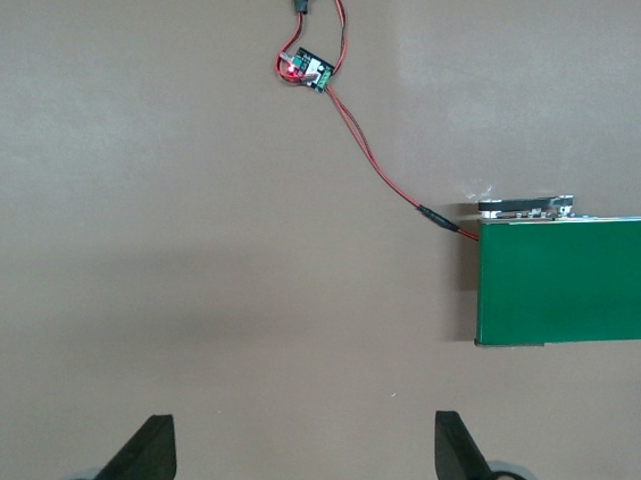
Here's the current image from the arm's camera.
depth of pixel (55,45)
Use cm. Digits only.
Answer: 55.7
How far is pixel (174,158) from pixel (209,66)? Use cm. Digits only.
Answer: 12.2
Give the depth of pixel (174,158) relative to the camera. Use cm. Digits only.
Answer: 57.3
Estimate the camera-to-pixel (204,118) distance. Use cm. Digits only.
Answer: 56.3
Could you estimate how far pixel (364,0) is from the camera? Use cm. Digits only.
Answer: 53.3
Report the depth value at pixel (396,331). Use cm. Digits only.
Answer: 59.8
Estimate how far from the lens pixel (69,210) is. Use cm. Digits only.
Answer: 58.9
